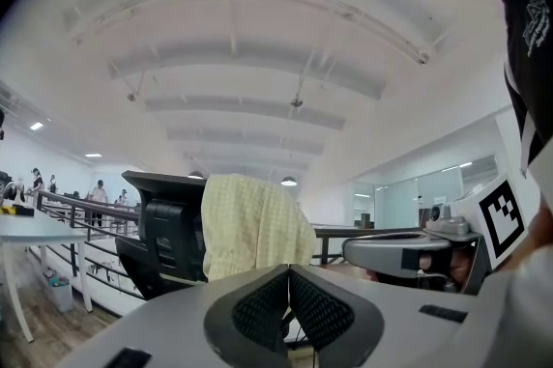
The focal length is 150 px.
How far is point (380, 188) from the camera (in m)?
4.422
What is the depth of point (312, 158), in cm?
485.8
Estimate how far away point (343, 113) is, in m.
3.080
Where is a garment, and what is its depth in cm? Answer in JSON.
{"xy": [253, 227], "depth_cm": 14.7}
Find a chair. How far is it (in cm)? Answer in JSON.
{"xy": [166, 225], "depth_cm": 15.5}
